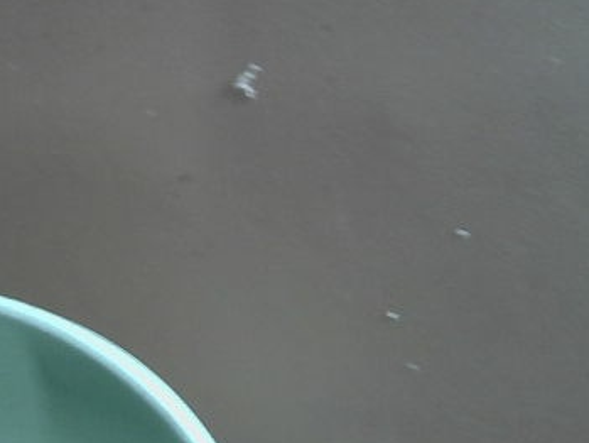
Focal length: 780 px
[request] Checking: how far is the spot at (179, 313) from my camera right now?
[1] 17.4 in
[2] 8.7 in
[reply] [2] 8.7 in
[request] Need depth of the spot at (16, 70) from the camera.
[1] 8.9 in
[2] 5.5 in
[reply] [1] 8.9 in
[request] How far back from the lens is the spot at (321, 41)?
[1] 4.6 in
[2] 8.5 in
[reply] [2] 8.5 in
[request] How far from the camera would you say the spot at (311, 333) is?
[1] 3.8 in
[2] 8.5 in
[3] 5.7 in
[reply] [2] 8.5 in
